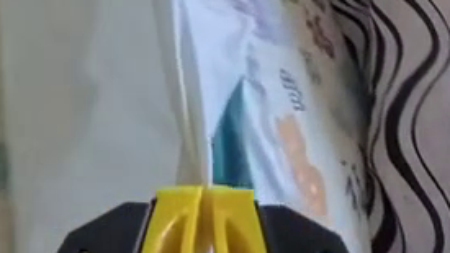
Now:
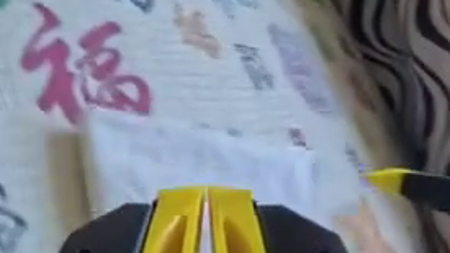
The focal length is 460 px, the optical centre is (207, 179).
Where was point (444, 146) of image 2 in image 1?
[389, 89]
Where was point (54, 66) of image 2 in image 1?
out of view
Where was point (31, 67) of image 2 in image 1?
out of view
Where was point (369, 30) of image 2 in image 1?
out of view
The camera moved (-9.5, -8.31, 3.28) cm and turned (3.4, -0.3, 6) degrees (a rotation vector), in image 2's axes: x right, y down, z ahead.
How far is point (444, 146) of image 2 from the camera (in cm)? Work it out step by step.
Same point in image 1: (389, 89)
Lens distortion: too large to triangulate
Estimated depth: about 69.7 cm
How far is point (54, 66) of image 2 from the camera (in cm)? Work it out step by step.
Same point in image 1: out of view, so can't triangulate
Estimated depth: about 30.2 cm
